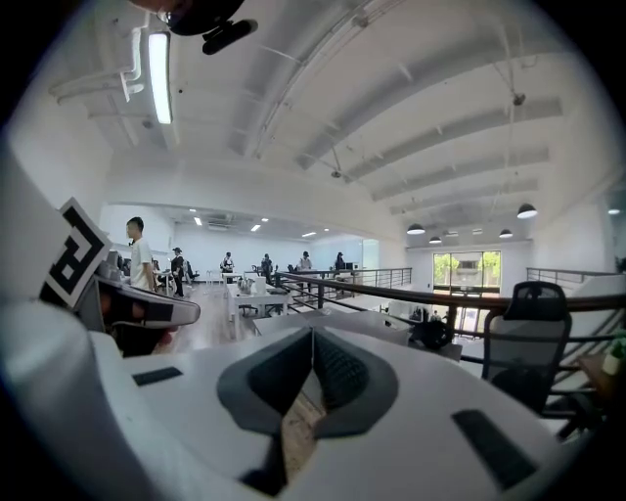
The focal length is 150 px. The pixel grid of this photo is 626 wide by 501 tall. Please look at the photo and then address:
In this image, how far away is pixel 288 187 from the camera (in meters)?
3.210

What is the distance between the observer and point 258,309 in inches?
126.27

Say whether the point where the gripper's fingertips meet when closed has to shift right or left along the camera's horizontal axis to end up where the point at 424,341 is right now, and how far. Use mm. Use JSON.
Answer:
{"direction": "right", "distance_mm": 641}

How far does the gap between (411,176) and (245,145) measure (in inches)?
171.27

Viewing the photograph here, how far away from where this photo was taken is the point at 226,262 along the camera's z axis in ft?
14.767

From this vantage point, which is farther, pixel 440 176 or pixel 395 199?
pixel 395 199

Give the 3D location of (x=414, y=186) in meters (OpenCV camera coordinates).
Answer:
(3.016, -2.004, 3.725)

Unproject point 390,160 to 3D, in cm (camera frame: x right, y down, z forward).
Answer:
(181.9, -218.5, 294.0)

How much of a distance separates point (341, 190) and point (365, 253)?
2504mm

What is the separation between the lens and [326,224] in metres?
3.774

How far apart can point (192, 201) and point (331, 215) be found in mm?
3176

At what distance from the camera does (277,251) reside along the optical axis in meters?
5.648

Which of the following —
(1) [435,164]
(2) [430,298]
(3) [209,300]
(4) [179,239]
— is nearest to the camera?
(2) [430,298]

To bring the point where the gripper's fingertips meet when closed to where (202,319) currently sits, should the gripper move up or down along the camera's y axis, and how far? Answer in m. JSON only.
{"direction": "down", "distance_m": 1.387}

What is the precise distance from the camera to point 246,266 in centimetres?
574.3

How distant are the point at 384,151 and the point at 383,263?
3.976 metres

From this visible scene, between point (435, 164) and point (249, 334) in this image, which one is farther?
point (435, 164)

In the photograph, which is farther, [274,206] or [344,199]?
[344,199]

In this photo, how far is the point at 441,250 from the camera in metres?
5.106

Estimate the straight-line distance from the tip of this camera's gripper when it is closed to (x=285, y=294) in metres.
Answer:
2.106

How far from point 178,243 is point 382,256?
8211 millimetres

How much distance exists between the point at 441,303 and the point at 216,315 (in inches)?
152.47

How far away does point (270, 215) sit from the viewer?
9.710 feet

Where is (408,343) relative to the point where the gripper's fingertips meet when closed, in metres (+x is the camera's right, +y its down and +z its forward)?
(0.569, 0.493, 0.602)

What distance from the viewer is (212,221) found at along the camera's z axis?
509.5cm

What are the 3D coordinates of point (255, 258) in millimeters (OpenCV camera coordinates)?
(-2410, 252, 5823)

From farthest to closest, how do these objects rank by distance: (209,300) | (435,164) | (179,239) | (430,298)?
(179,239) → (209,300) → (435,164) → (430,298)
